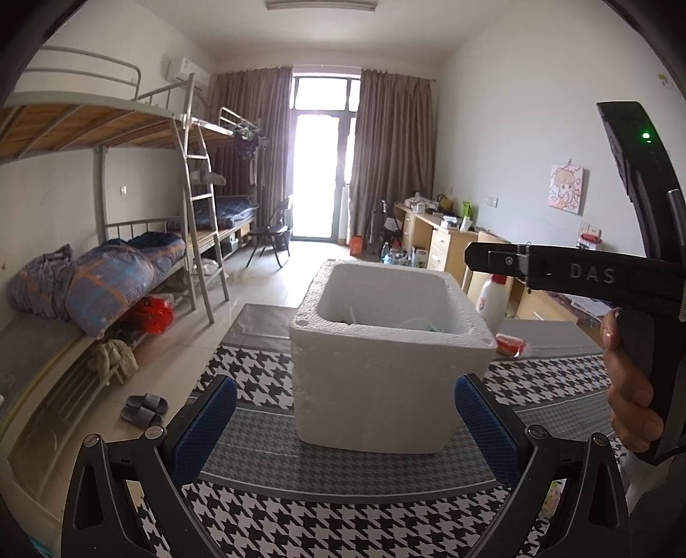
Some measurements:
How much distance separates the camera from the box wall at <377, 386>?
The depth is 0.7 feet.
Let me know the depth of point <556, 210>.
Its depth is about 4.0 feet.
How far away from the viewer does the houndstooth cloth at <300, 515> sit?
0.6 feet or so.
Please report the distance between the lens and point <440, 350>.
Maybe 0.6 feet.
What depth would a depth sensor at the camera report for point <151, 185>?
Estimated at 7.1 feet.
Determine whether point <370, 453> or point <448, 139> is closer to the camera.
Point <370, 453> is closest.
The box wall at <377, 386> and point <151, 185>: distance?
Around 10.5 feet.
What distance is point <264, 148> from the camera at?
10.1 feet or so.
